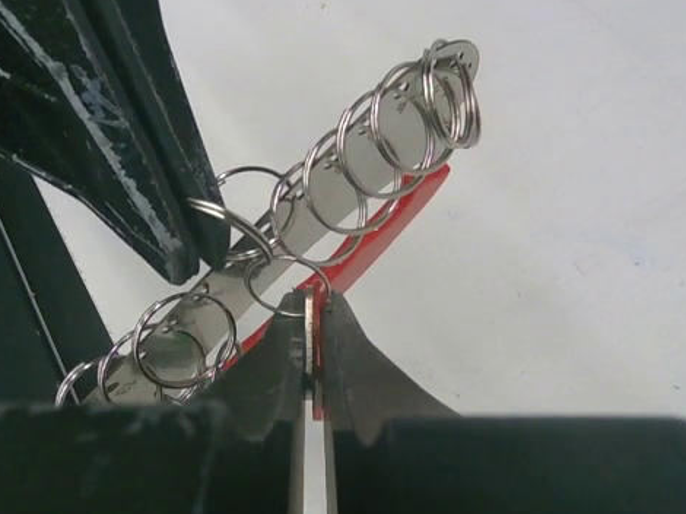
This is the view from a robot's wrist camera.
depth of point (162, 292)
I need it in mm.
roughly 358 mm

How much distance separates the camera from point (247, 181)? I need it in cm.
roughly 39.8 cm

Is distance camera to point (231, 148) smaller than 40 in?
yes

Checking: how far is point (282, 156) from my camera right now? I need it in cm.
roughly 40.8 cm

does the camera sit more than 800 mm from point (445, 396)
no

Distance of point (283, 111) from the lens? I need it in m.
roughly 0.426 m

